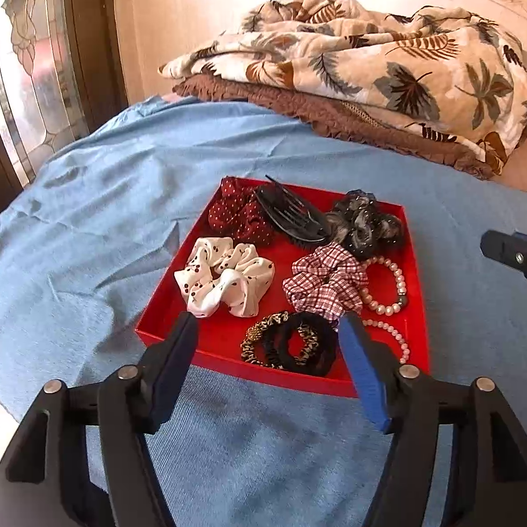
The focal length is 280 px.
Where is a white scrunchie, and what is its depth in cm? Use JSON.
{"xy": [245, 279], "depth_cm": 22.7}
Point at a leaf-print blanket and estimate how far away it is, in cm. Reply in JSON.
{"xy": [437, 74], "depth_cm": 38.9}
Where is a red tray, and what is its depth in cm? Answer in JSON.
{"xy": [222, 331], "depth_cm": 22.9}
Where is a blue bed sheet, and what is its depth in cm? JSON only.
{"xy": [48, 297], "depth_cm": 23.8}
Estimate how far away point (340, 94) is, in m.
0.482
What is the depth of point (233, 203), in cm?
31.8
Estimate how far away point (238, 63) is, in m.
0.541
